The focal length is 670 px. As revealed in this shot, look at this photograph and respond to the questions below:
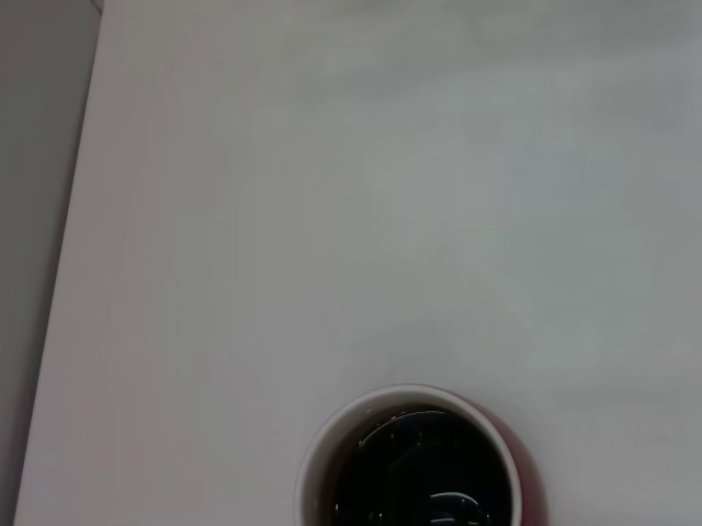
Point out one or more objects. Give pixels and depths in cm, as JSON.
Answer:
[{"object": "red cup", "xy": [329, 445], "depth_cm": 26.7}]

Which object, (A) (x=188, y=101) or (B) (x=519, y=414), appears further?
(A) (x=188, y=101)

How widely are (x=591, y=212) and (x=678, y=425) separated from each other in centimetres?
10.9

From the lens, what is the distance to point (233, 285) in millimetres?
386

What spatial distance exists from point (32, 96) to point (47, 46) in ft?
0.143

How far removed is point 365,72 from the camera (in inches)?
16.35

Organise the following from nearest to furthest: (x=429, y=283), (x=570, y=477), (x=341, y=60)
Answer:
(x=570, y=477)
(x=429, y=283)
(x=341, y=60)

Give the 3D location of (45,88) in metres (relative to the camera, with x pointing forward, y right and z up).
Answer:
(0.448, -0.198, 0.118)

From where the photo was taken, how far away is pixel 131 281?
1.341 feet

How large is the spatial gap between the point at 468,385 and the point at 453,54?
0.655 ft

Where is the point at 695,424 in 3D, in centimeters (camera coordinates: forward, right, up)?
(28.8, 15.0, -6.8)

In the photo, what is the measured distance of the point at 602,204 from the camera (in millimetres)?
337

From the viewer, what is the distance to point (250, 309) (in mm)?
376

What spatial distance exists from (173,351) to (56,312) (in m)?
0.091

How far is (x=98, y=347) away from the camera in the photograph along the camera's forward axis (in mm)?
397

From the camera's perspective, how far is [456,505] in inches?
11.70

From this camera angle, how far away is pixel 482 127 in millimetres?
375

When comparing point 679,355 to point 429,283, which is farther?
point 429,283
